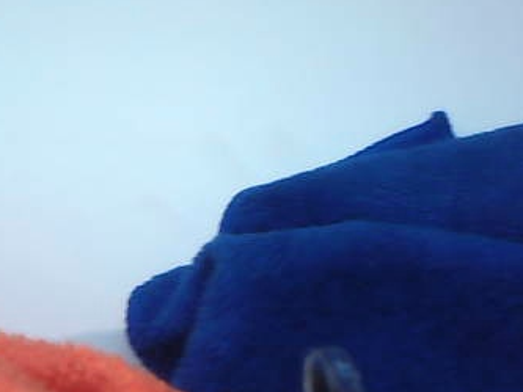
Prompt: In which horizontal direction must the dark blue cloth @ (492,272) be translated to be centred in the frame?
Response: Left.

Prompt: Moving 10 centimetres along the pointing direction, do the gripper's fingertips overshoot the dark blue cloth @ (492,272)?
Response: Yes.

